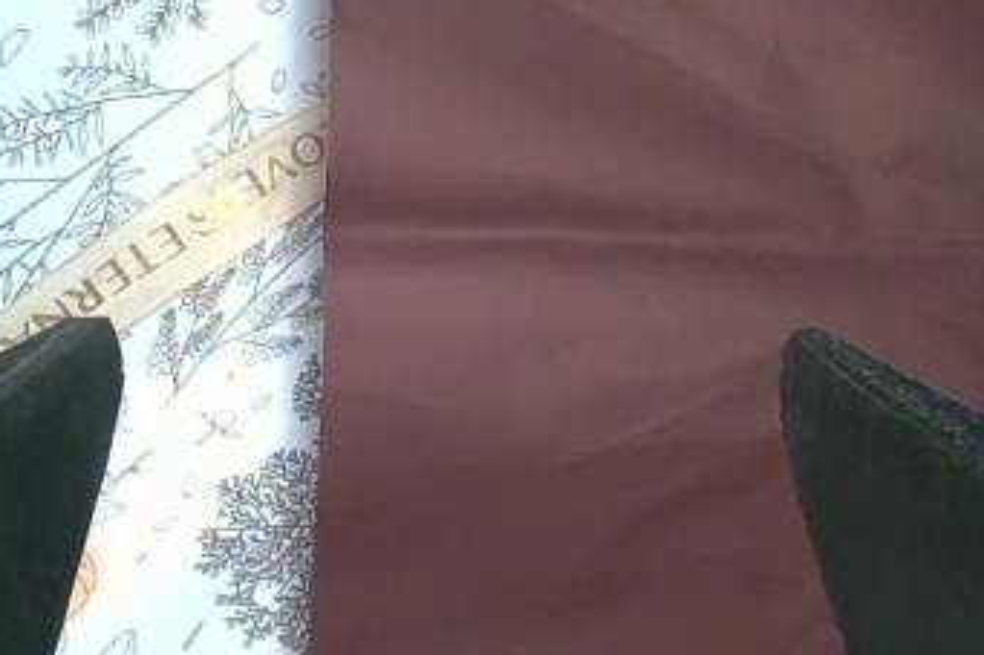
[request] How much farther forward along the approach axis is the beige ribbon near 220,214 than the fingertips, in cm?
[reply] 11.5 centimetres
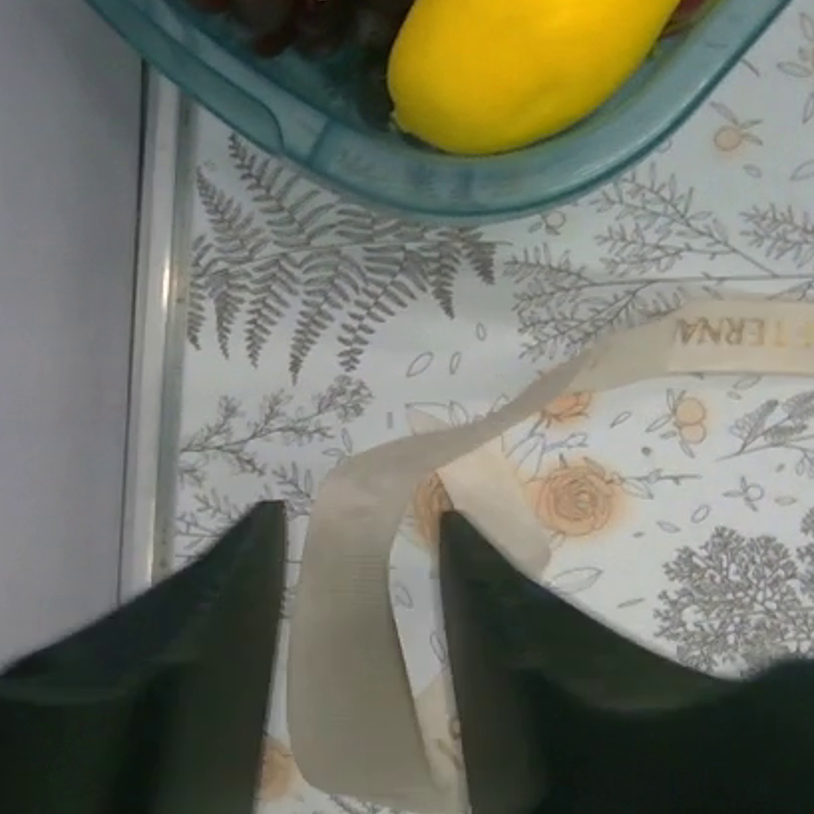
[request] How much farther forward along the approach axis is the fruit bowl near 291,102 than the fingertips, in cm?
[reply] 13.1 centimetres
